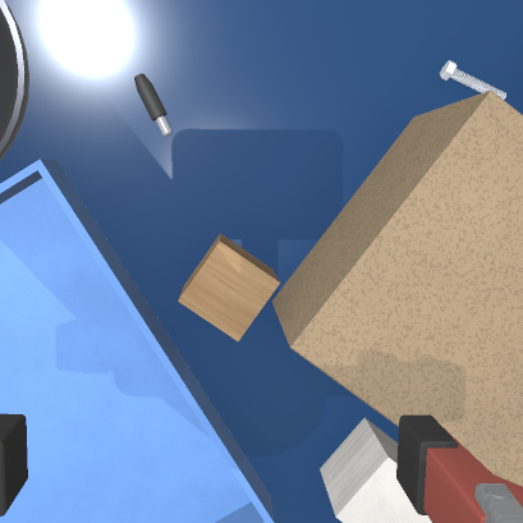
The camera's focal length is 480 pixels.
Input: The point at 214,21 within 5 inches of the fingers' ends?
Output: no
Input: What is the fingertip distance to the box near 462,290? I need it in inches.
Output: 5.2
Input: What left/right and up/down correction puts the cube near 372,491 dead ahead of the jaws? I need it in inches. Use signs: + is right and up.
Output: (+3.3, -3.6)
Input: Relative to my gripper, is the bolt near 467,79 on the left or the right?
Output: right
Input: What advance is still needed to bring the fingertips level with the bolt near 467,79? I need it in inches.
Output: 5.9
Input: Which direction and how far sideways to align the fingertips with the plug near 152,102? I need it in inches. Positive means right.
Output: -1.4
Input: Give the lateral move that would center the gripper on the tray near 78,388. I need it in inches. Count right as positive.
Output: -3.3
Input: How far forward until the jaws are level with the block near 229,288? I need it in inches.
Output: 4.7
